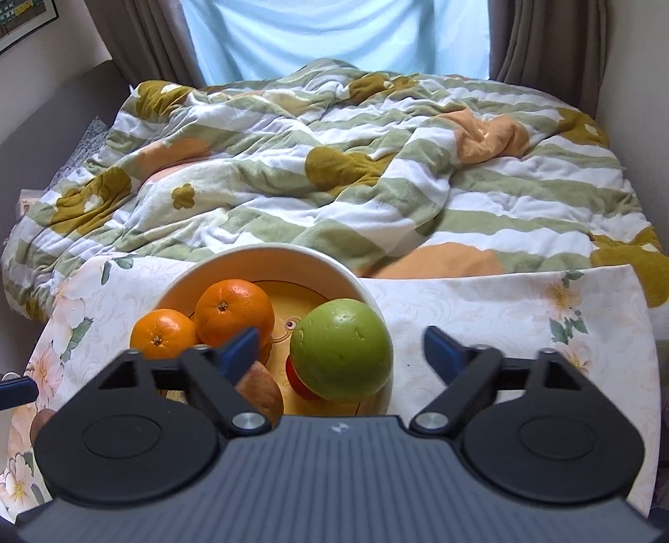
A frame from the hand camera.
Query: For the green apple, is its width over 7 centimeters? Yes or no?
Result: No
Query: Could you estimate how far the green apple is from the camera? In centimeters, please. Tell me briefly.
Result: Roughly 12.9 centimeters from the viewpoint.
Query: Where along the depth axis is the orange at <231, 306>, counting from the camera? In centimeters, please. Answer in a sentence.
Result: It's 18.9 centimeters away.
